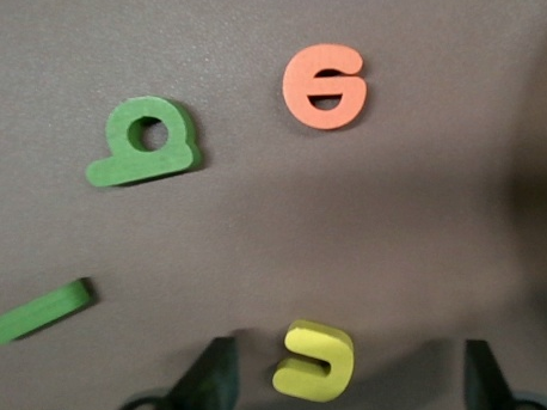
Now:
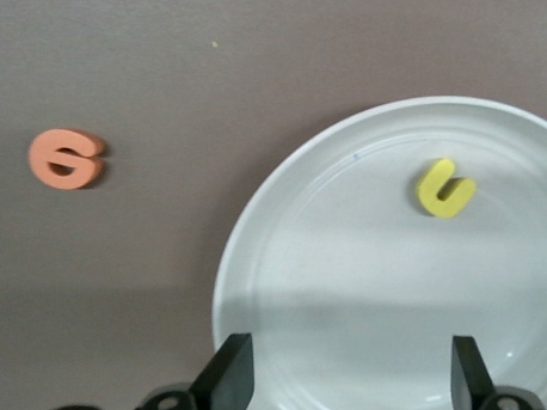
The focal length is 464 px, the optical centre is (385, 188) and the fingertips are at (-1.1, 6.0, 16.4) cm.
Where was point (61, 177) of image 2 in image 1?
[328, 112]
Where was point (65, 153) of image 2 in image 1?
[326, 77]
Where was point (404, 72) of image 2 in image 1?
out of view
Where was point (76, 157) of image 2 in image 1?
[341, 78]
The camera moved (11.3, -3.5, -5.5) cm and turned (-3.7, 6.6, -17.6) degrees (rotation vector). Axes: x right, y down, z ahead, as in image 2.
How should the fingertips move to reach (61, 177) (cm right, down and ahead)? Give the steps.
Match in image 1: (328, 112)
Lens distortion: small
Corrected for the turn = (328, 112) rotated by (3.7, -6.6, 17.6) degrees = (304, 57)
Shift in x = 304 - 61 = 243 px
Pixels from centre = 304 - 385 = -81 px
Depth = (focal length * move right - pixels from centre * move ahead) / shift = (464 * 11.3 - (-81) * (-5.5)) / 243 = (5243.2 - 445.5) / 243 = 4797.7 / 243 = 19.7 cm
Right of the camera = (x - centre x) * depth / focal length = (61 - 385) * 19.7 / 464 = -13.8 cm
Down from the camera = (y - centre y) * depth / focal length = (177 - 188) * 19.7 / 464 = -0.5 cm
From the fingertips = (right, down, depth) - fingertips = (-13.8, -0.5, 19.7) - (-1.1, 6.0, 16.4) = (-12.7, -6.5, 3.3) cm
Between the fingers? no
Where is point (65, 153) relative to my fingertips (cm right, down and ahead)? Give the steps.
Match in image 1: (326, 77)
Lens distortion: small
Corrected for the turn = (326, 77) rotated by (3.7, -6.6, 17.6) degrees = (313, 21)
Shift in x = 313 - 65 = 248 px
Pixels from centre = 313 - 385 = -72 px
Depth = (focal length * move right - pixels from centre * move ahead) / shift = (464 * 11.3 - (-72) * (-5.5)) / 248 = (5243.2 - 396) / 248 = 4847.2 / 248 = 19.5 cm
Right of the camera ≈ -13.6 cm
Down from the camera ≈ -1.5 cm
From the fingertips = (right, down, depth) - fingertips = (-13.6, -1.5, 19.5) - (-1.1, 6.0, 16.4) = (-12.5, -7.5, 3.1) cm
Between the fingers? no
